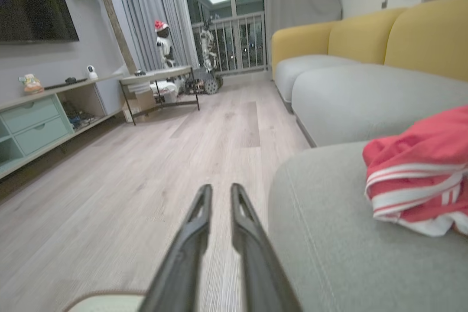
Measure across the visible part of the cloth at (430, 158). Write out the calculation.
Physical span ≈ 14.3 cm
Edges: (430, 117), (430, 235)
Span in the image = 235 - 117 = 118 px
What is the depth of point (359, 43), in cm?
169.8
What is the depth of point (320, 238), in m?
0.29
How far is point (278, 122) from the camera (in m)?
1.67
